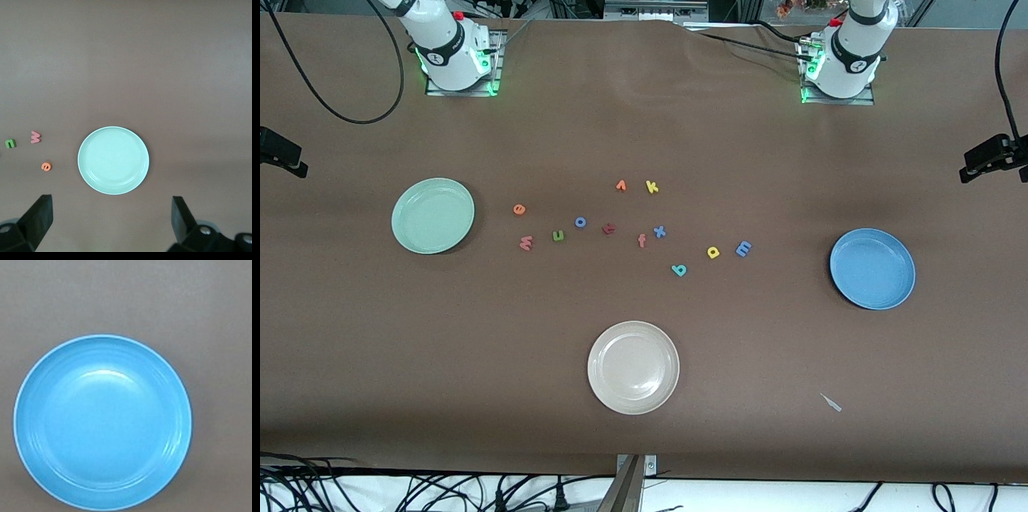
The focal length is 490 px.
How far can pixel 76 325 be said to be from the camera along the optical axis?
0.563 metres

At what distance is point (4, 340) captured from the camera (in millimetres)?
562

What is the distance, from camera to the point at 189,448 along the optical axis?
22.59 inches

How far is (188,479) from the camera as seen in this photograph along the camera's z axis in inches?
22.65

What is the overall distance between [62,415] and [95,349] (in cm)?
8.3

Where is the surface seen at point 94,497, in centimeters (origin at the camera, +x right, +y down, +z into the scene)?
(-3.6, 12.8, 55.3)

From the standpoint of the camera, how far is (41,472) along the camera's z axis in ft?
1.799

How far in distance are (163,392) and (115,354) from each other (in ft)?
0.225

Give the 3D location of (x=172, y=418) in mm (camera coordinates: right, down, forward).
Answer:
(53, 38, 559)

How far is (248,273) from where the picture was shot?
56.7cm

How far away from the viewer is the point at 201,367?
570 millimetres

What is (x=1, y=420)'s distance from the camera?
22.26 inches

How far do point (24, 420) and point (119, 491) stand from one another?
0.440 feet

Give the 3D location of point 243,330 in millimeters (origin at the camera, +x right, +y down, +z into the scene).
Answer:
(134, -62, 570)

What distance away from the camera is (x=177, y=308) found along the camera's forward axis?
0.566m

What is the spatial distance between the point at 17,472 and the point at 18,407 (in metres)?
0.083

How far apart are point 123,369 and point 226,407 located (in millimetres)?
127
